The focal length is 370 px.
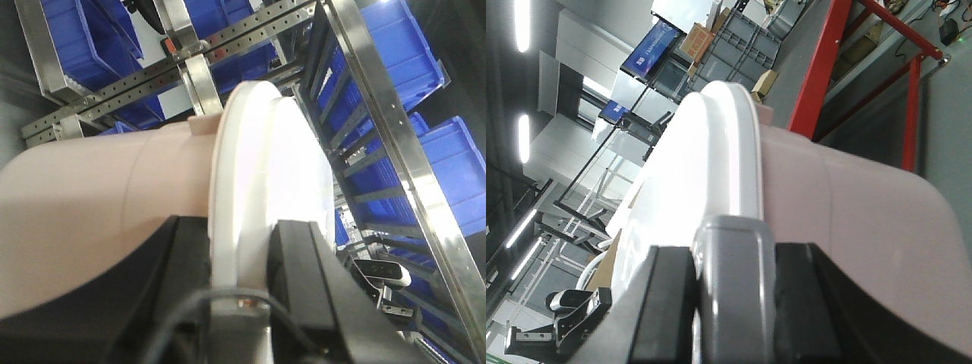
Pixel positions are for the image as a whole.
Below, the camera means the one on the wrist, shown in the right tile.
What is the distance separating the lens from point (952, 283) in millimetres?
192

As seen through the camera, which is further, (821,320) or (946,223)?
(946,223)

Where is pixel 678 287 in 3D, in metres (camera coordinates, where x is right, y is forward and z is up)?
(-0.012, 0.088, -0.028)

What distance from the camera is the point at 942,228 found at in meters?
0.205

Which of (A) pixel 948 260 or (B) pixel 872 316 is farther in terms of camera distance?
(A) pixel 948 260

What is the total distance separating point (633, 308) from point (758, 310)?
29mm

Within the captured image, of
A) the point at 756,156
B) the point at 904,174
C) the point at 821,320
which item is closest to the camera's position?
the point at 821,320

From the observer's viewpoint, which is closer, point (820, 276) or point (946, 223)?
point (820, 276)

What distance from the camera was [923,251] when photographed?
0.633ft

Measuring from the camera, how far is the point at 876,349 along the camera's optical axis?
6.5 cm

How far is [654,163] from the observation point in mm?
297

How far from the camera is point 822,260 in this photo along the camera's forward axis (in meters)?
0.096

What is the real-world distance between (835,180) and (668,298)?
12.4cm

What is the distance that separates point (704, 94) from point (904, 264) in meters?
0.133

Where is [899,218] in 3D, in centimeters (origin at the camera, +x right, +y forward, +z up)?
(8.9, 19.6, -2.6)

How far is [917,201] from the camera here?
208 millimetres

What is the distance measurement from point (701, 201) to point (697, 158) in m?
0.029

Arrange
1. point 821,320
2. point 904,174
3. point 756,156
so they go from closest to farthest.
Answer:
point 821,320 → point 756,156 → point 904,174

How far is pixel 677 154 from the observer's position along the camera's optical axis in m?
0.230

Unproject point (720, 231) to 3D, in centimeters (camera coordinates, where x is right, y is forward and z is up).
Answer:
(-0.2, 10.3, -1.7)

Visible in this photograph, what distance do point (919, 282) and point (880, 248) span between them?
2.6 centimetres

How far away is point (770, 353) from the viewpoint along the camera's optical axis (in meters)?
0.085
